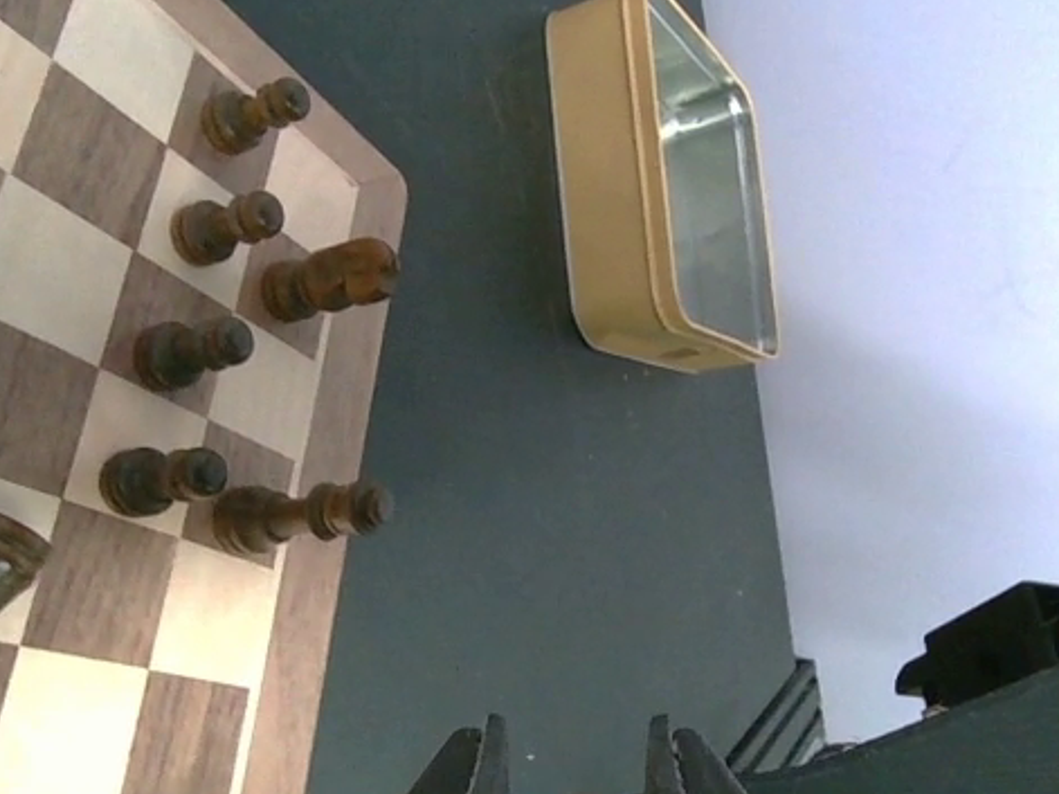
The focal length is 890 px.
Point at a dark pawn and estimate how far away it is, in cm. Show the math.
Position in the image: (174, 352)
Edge pixels: (191, 326), (196, 380)
Span in the image = √((196 - 191)² + (380 - 326)²) = 54 px
Physical span ≈ 1.3 cm
Depth = focal length × physical span / span in the image = 890 × 1.3 / 54 = 21.4 cm
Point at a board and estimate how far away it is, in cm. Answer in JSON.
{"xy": [129, 720], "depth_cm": 19.1}
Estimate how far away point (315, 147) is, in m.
0.26
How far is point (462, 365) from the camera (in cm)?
35.9
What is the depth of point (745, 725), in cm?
61.5
